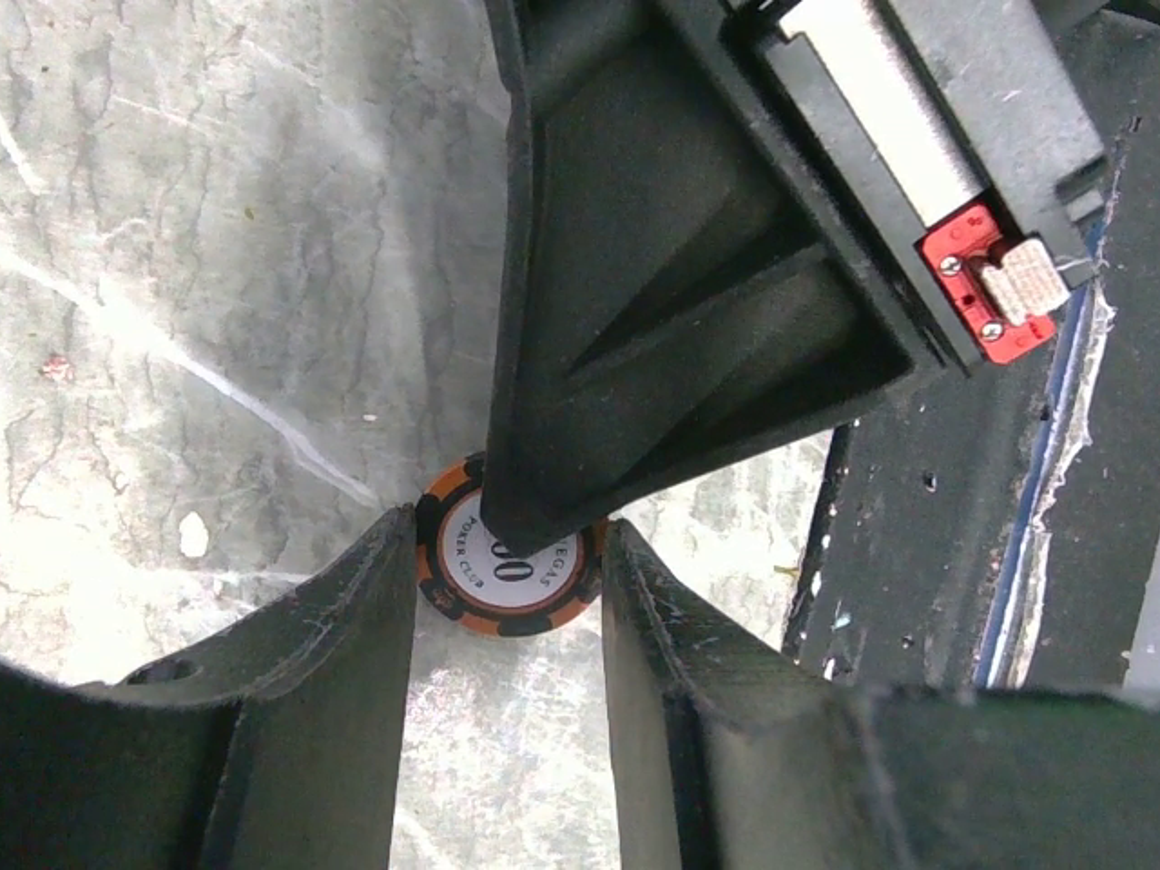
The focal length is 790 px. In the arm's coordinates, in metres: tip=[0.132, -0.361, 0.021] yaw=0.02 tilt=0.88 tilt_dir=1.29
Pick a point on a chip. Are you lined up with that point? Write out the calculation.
Chip: at (513, 597)
Going straight down, the gripper lands at: (515, 531)
Gap right in the picture ≈ 0.001 m
Gap up in the picture ≈ -0.013 m
Picture right, in the arm's axes = (cos(yaw), sin(yaw)) = (cos(0.02), sin(0.02)) = (1.000, 0.020)
Picture up, in the arm's axes = (-sin(yaw), cos(yaw)) = (-0.020, 1.000)
Move = gap right × picture right + gap up × picture up = 0.001 × (1.000, 0.020) + (-0.013) × (-0.020, 1.000) = (0.001, -0.013) m
Goal = tip + move = (0.132, -0.361) + (0.001, -0.013) = (0.133, -0.374) m
Length of the move = √(0.001² + (-0.013)²) = 0.013 m
Lined up (within 0.02 m)? 0.013 < 0.02, so yes
